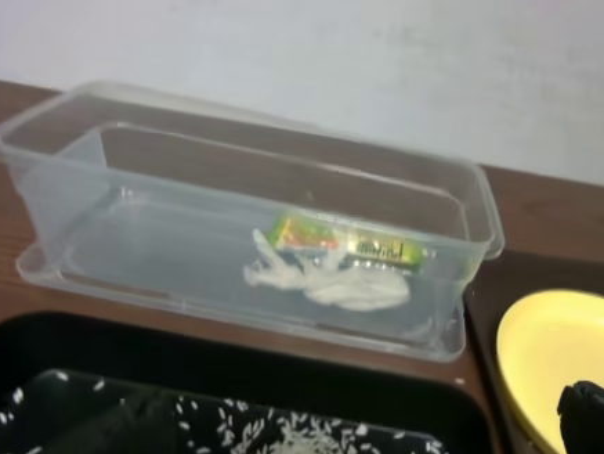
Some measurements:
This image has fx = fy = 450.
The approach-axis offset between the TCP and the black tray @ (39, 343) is 0.13m.
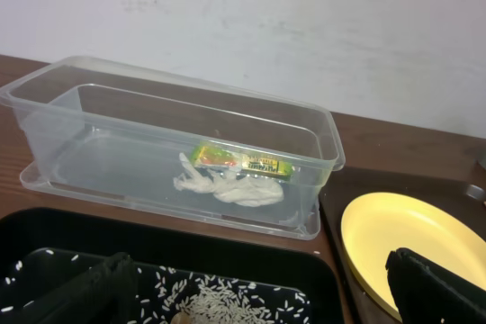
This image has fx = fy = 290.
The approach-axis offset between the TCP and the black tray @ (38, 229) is 0.12m.
